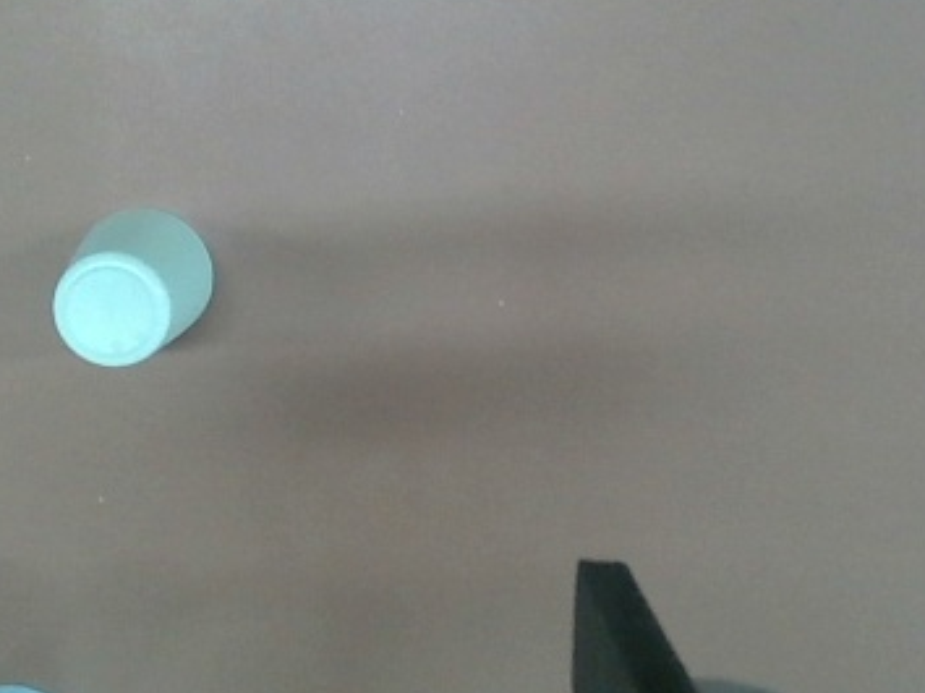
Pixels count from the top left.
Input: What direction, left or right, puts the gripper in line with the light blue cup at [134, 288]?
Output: Left.
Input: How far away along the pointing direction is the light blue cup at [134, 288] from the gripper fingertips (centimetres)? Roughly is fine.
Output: 32 centimetres.
